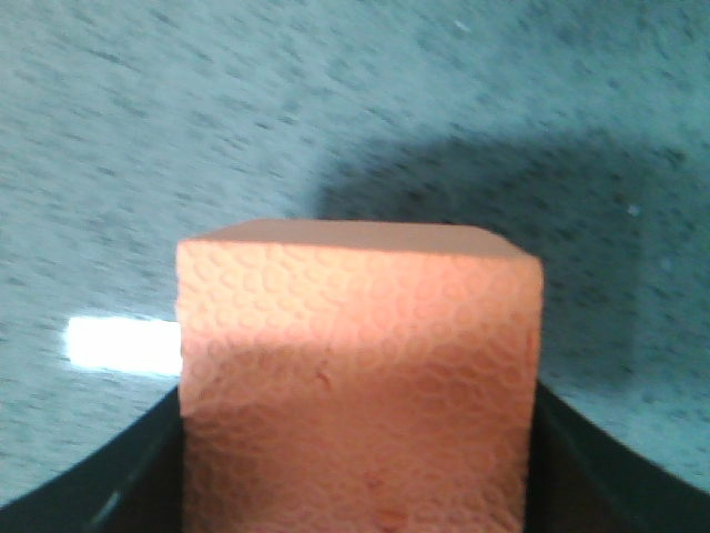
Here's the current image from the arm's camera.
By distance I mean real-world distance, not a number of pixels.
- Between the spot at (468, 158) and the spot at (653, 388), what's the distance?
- 90 mm
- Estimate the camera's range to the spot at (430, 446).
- 92 mm
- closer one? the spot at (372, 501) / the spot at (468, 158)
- the spot at (372, 501)
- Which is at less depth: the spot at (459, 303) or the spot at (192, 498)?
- the spot at (192, 498)
